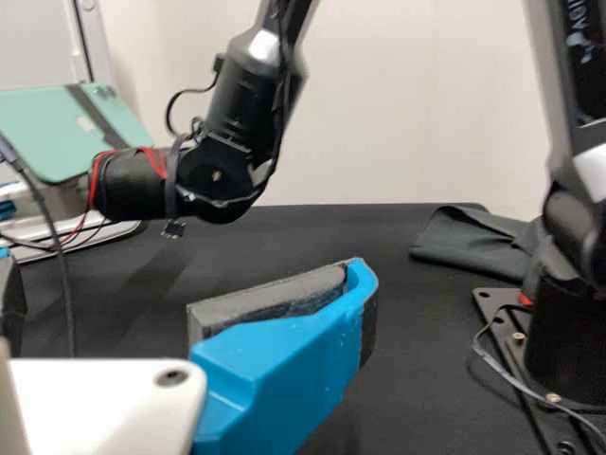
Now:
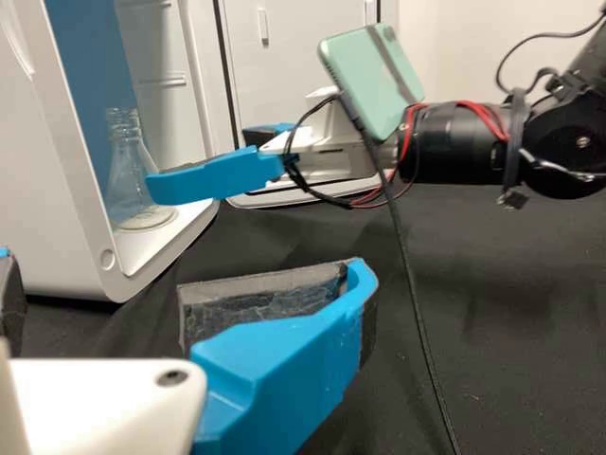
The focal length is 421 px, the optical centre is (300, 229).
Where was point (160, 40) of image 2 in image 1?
out of view
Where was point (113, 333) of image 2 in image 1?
out of view
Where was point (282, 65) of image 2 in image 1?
out of view
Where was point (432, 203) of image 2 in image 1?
[176, 243]
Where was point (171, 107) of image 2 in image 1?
out of view
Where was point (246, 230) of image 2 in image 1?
out of view
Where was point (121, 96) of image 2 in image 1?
out of view
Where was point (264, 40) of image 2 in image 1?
out of view
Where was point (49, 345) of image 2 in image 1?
out of view
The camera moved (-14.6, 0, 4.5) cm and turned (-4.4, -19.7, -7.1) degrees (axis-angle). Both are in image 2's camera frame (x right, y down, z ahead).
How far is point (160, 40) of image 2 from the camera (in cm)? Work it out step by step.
Same point in image 1: out of view, so can't triangulate
Depth by eye ≈ 52.0 cm
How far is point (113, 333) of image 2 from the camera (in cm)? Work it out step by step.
Same point in image 1: out of view, so can't triangulate
Depth by eye ≈ 38.1 cm
